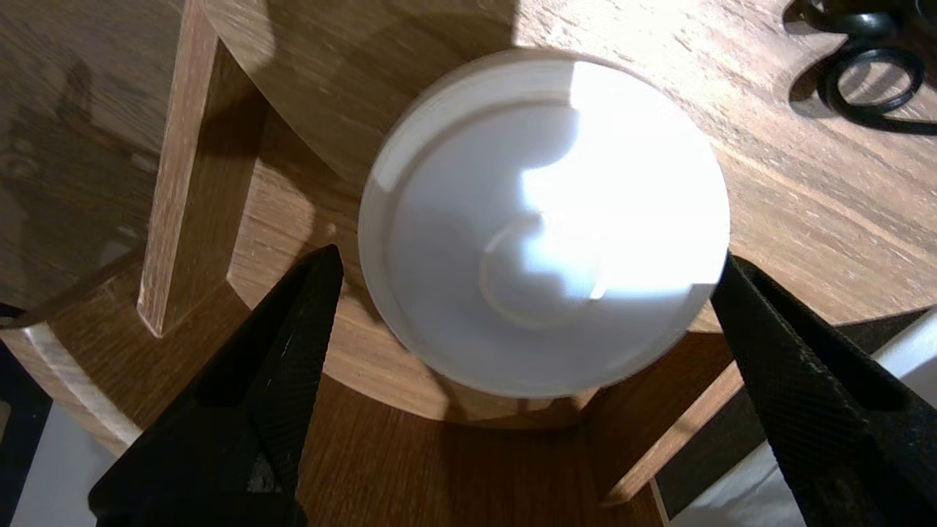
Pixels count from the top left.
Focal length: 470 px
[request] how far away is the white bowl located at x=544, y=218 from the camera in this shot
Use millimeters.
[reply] Approximately 91 millimeters
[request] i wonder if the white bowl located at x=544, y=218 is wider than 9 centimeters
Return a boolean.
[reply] False
